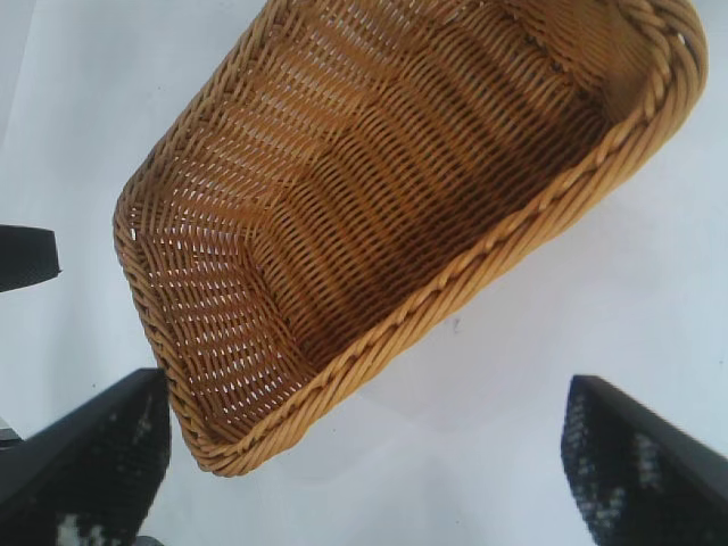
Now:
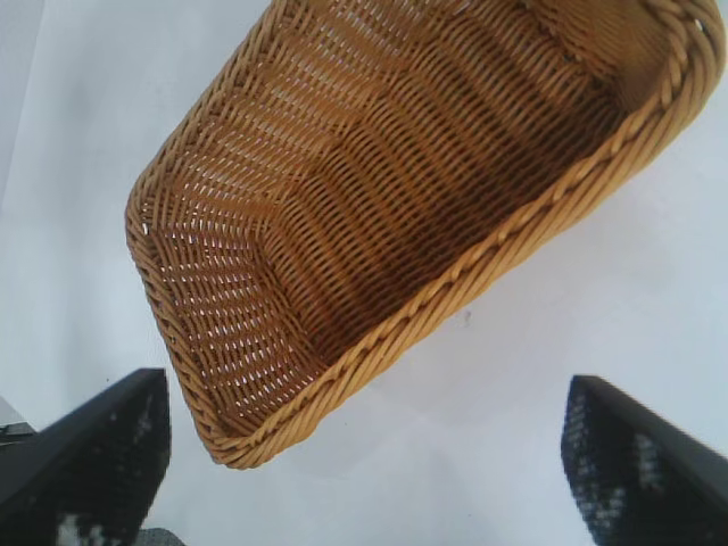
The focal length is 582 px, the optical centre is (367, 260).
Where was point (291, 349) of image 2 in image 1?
[280, 356]
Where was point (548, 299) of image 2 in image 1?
[536, 306]
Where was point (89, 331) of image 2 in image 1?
[75, 338]
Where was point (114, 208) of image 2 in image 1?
[101, 214]
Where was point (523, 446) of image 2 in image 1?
[512, 451]
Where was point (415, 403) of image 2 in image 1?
[405, 409]
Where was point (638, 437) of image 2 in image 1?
on the gripper
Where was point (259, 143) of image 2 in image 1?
[249, 150]
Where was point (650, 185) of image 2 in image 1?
[635, 194]
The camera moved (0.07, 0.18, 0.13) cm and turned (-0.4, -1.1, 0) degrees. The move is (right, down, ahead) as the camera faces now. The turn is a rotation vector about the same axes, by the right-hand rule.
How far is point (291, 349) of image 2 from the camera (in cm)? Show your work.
Match in image 1: (280, 356)
Lens distortion: small
Without the rotation = (280, 356) rotated by (0.4, 1.1, 0) degrees = (291, 352)
Parallax in y = 352 - 349 = 3 px, too small to triangulate
Depth ≈ 35.8 cm
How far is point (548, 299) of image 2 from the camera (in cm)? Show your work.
Match in image 1: (536, 306)
Lens distortion: small
Without the rotation = (536, 306) rotated by (0.4, 1.1, 0) degrees = (548, 302)
Parallax in y = 302 - 299 = 3 px, too small to triangulate
Depth ≈ 30.0 cm
